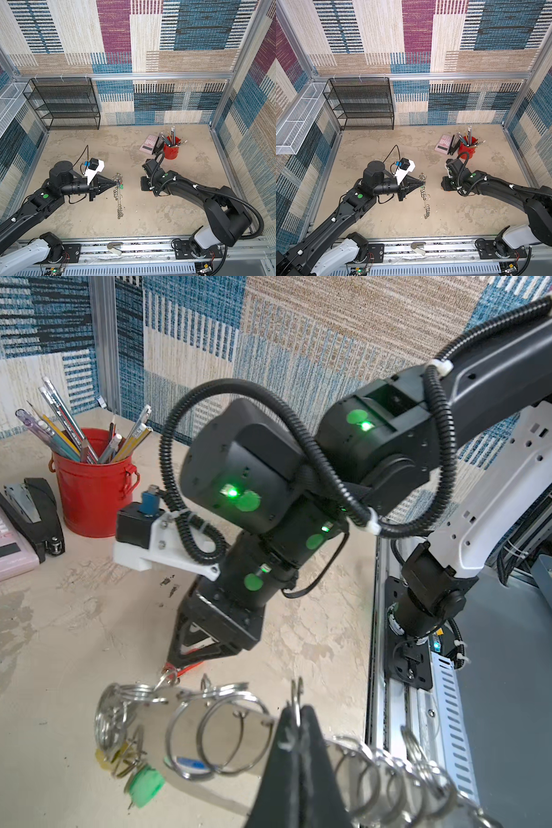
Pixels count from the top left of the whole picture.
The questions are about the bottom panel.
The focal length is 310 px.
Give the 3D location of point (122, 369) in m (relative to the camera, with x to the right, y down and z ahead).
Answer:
(-0.361, -0.406, 0.749)

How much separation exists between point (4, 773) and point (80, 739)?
52mm

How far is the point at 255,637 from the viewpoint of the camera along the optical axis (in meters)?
0.257

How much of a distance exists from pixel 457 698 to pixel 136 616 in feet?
1.484

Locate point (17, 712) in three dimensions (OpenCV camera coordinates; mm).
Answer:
(-236, 138, 305)

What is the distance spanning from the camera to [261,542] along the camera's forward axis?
0.821 ft

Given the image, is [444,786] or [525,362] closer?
[444,786]

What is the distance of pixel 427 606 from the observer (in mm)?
413

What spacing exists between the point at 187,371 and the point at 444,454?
0.675 meters

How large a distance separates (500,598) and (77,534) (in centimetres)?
79.2

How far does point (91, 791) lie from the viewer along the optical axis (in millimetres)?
280

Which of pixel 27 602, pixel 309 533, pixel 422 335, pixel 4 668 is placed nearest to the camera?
pixel 309 533

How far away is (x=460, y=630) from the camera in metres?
0.535

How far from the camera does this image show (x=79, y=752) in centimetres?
29.5

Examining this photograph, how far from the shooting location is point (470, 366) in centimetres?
20.0

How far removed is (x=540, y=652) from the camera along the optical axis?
0.543 m

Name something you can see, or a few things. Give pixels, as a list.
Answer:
- green-tagged key [145, 784]

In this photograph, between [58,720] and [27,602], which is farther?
[27,602]
